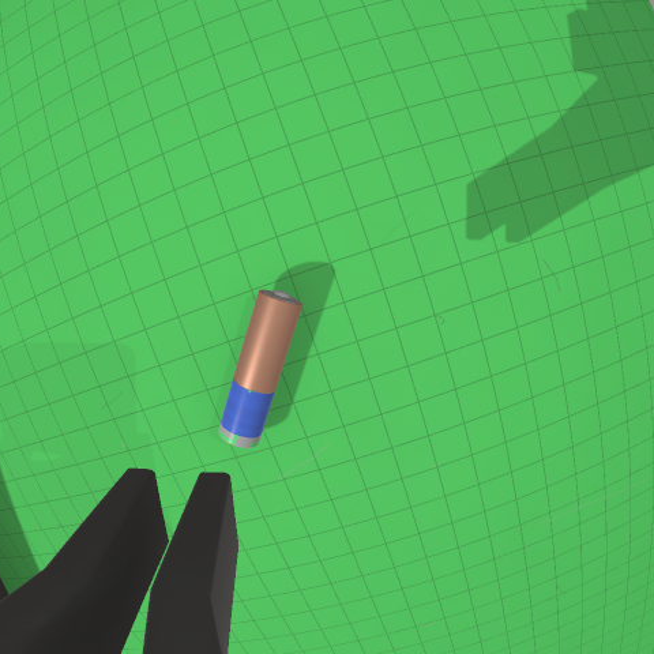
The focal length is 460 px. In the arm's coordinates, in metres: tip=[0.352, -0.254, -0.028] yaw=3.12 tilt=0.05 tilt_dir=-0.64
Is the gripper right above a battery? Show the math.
Battery: pixel (259, 367)
Going straight down, the gripper lands at: (245, 397)
Error right in the picture ≈ 0.005 m
Error up in the picture ≈ 0.010 m
Picture right, in the arm's axes = (cos(yaw), sin(yaw)) = (cos(3.12), sin(3.12)) = (-1.000, 0.022)
Picture up, in the arm's axes = (-sin(yaw), cos(yaw)) = (-0.022, -1.000)
Move = error right · picture right + error up · picture up = 0.005 · (-1.000, 0.022) + 0.010 · (-0.022, -1.000) = (-0.005, -0.010) m
Goal = tip + move = (0.352, -0.254) + (-0.005, -0.010) = (0.347, -0.264) m
Length of the move = √((-0.005)² + (-0.010)²) = 0.011 m
Lined up (within 0.02 m)? 0.011 < 0.02, so yes
